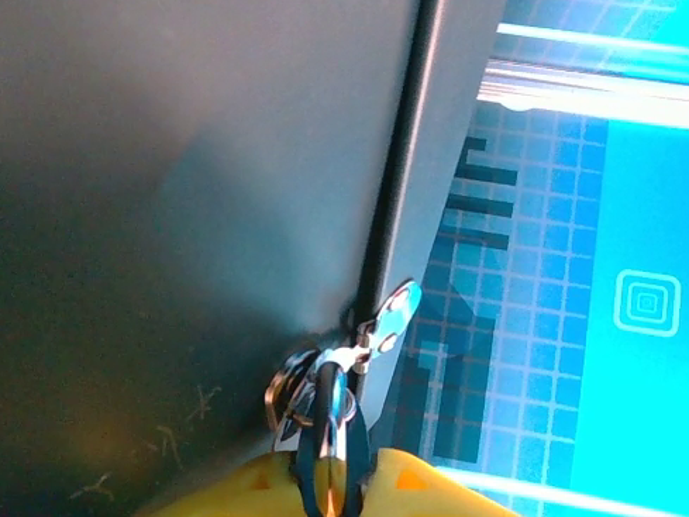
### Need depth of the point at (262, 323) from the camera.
8.4 centimeters

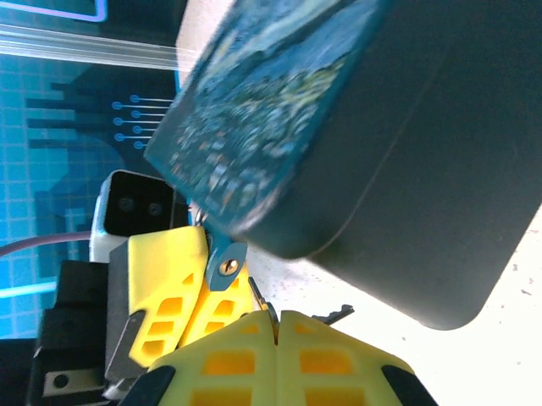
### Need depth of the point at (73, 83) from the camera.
71.0 centimeters

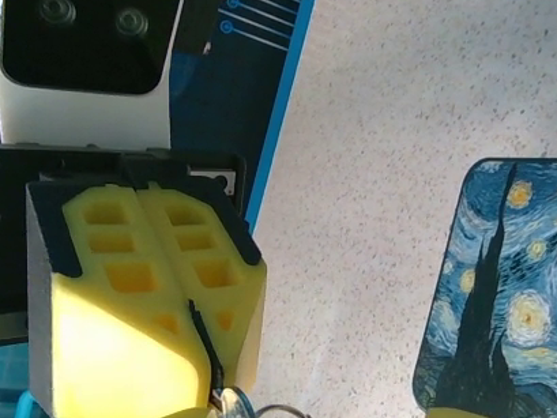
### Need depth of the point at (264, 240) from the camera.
70.3 centimeters

